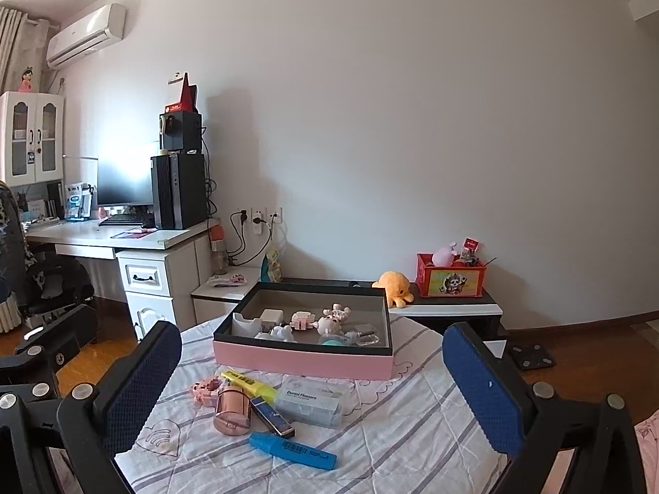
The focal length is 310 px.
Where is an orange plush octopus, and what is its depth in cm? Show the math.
Position in the image: (395, 285)
Edge pixels: (382, 273), (408, 304)
Size in the image = √((408 − 382)² + (304 − 273)²) = 40 px
True size ≈ 18.8 cm
Distance from the camera = focal length × true size / size in the image = 310 × 18.8 / 40 = 145.7 cm
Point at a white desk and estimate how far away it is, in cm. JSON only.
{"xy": [133, 245], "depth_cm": 125.9}
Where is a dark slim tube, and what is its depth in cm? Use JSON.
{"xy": [271, 417], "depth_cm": 34.7}
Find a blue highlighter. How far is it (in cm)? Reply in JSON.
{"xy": [293, 450], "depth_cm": 29.2}
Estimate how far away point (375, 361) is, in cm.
42.8
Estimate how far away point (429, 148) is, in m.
1.500
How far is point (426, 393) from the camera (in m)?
0.387
